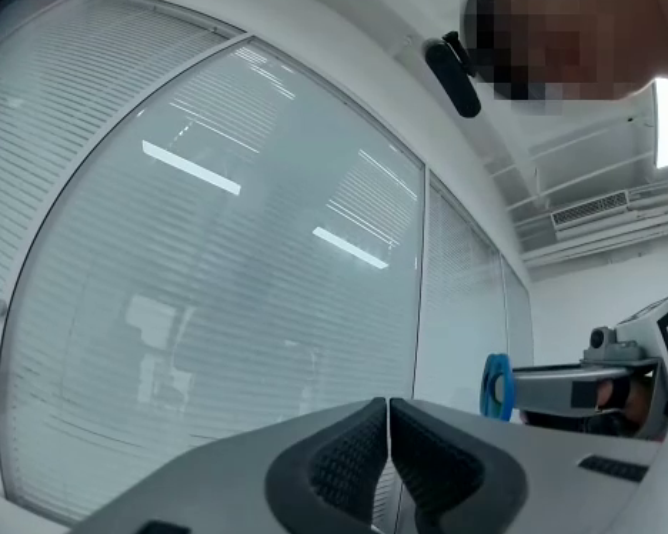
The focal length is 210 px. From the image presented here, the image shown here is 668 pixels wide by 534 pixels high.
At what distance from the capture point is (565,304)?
57.83 inches

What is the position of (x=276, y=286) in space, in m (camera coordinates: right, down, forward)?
(-0.132, 0.042, 0.496)

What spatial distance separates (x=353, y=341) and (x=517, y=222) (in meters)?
2.736

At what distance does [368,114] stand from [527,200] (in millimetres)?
1963

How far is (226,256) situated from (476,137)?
2.295m

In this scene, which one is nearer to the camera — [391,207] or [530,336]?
[391,207]

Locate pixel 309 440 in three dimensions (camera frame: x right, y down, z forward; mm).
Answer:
(-12, 59, 62)

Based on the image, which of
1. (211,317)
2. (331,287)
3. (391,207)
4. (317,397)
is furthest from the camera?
(391,207)

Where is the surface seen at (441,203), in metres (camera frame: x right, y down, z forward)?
(0.555, -0.353, 1.039)

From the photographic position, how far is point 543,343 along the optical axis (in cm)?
150.8

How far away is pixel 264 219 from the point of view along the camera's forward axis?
0.525 metres

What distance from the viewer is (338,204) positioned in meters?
0.657

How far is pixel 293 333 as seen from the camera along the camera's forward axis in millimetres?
484

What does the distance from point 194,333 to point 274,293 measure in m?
0.183

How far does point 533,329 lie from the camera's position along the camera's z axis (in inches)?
65.32

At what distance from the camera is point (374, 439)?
7.8 cm

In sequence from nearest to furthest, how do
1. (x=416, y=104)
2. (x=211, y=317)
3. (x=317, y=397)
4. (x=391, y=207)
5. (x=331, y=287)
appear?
(x=211, y=317) < (x=317, y=397) < (x=331, y=287) < (x=391, y=207) < (x=416, y=104)

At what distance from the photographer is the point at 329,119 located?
74.6cm

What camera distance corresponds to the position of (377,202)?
0.752 m

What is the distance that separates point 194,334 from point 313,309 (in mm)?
262

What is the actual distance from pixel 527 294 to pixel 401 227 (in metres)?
2.064

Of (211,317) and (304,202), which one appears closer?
(211,317)

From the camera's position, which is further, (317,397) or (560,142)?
(560,142)
